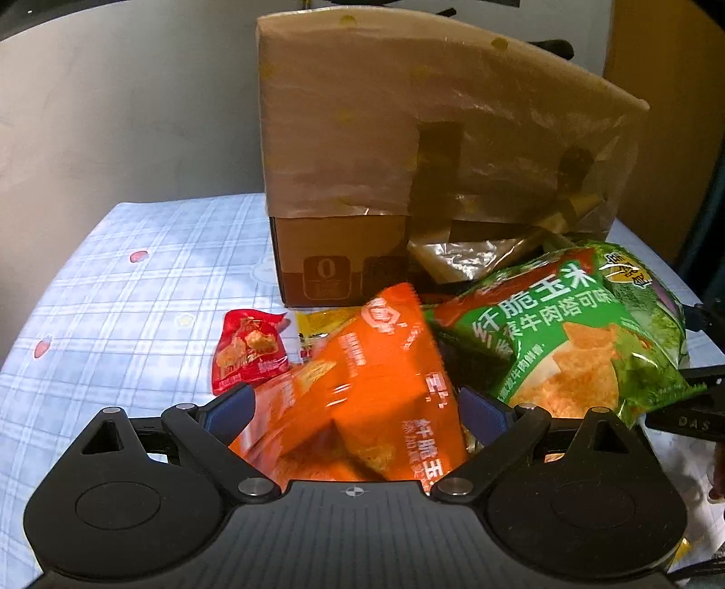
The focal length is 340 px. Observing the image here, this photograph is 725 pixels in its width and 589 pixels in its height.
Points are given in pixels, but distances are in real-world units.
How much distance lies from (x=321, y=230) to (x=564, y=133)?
185 mm

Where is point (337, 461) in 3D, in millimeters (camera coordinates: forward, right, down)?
(119, -11, 59)

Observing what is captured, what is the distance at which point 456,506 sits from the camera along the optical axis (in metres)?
0.056

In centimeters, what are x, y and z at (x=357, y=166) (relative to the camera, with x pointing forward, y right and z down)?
(19.5, -0.5, -8.7)

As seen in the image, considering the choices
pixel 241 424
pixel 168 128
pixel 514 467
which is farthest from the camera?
pixel 168 128

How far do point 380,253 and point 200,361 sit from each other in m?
0.157

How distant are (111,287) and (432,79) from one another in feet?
1.159

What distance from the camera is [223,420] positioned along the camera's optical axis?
0.106m

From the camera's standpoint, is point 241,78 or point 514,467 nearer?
point 514,467

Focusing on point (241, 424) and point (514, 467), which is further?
point (241, 424)

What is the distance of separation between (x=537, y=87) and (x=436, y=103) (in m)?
0.069

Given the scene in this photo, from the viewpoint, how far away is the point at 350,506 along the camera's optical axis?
0.056 metres

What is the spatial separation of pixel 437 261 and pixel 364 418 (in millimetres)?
130

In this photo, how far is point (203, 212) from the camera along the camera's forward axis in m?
0.405

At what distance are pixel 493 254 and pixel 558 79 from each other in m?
0.131

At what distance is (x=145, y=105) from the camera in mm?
740

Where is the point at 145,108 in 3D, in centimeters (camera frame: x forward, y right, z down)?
(74.4, -67.9, -61.3)

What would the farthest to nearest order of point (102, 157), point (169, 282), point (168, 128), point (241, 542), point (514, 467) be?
point (168, 128)
point (102, 157)
point (169, 282)
point (514, 467)
point (241, 542)

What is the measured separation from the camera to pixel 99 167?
69.7cm

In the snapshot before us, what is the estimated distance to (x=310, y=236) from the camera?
0.228 meters

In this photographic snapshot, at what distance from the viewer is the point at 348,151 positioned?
0.188 metres

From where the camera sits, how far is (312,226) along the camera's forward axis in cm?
22.3

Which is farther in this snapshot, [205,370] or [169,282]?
[169,282]
